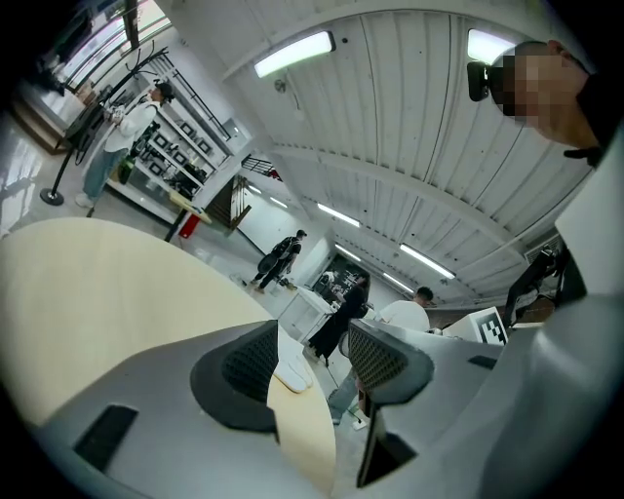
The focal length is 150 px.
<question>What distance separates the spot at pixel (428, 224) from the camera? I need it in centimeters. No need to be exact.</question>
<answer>233 centimeters.</answer>
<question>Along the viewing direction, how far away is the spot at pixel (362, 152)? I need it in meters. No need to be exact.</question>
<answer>2.05 meters.</answer>
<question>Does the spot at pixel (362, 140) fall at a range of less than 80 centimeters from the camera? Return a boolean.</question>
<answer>False</answer>
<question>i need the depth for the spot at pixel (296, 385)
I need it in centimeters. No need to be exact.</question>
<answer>40 centimeters.</answer>
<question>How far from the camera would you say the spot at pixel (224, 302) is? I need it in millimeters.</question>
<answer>602 millimeters.</answer>
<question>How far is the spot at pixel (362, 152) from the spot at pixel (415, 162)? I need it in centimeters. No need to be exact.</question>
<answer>86 centimeters.</answer>
